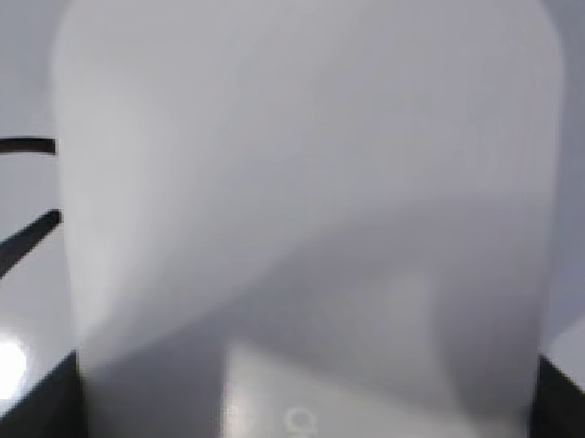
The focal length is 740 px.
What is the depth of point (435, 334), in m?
0.096
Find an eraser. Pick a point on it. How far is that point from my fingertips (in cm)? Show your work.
Where the fingertips would meet: pixel (302, 389), depth ≈ 12.1 cm
Eraser: pixel (306, 276), depth ≈ 9.4 cm
Ahead = object depth - fingertip depth = 9.4 - 12.1 = -2.7 cm
Right of the fingertips ≈ 0.1 cm
Down from the fingertips ≈ -2.0 cm
Distance = √(ahead² + right² + down²) = √((-2.7)² + 0.1² + (-2.0)²) = 3.4 cm
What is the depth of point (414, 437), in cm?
10.0
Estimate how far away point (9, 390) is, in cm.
13.7
